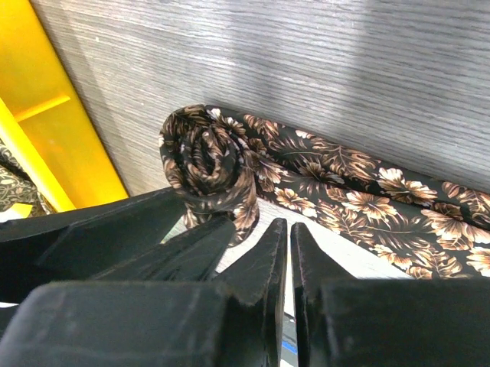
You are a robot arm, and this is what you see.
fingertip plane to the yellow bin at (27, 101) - 0.11 m.
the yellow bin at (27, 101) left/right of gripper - Left.
